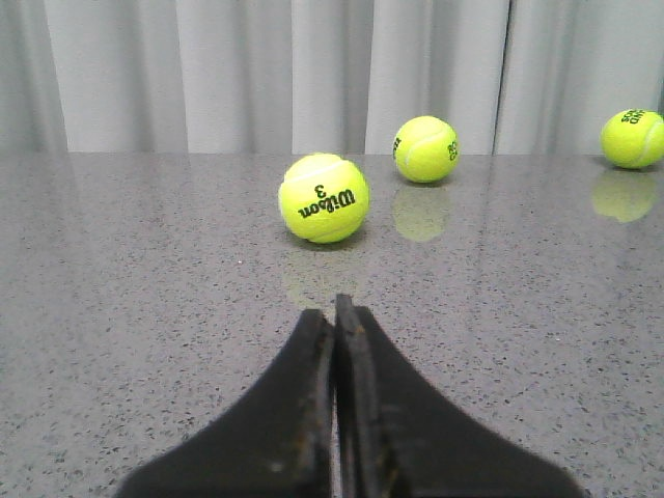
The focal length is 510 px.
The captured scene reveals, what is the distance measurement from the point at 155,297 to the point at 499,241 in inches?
10.40

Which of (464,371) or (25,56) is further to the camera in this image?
(25,56)

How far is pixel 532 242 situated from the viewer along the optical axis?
408mm

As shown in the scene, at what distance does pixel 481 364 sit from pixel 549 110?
0.498m

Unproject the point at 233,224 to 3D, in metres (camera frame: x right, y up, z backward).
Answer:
(-0.088, 0.001, -0.450)

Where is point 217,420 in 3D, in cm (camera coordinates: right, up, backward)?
(-1.6, -2.7, -7.2)

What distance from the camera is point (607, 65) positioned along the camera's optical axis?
0.636 metres

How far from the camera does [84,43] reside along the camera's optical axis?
637 millimetres

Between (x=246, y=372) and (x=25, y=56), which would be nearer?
(x=246, y=372)

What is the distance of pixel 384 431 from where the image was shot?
69 millimetres

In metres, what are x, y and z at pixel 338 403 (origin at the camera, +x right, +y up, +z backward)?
(0.001, -0.039, -0.113)

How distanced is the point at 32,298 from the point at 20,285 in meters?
0.024

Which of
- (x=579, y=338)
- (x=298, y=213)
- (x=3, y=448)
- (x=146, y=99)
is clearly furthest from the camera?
(x=146, y=99)

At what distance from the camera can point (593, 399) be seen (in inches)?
9.46

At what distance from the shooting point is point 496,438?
67 mm

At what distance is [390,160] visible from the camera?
649 millimetres

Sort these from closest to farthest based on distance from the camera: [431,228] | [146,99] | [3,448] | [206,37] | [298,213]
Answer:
[3,448], [298,213], [431,228], [206,37], [146,99]

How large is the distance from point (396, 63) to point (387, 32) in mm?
38

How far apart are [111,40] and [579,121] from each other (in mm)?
605

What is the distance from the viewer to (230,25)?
623mm

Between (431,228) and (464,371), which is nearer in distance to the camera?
(464,371)

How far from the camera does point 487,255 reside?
38.5 centimetres

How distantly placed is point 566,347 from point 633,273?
0.118 meters
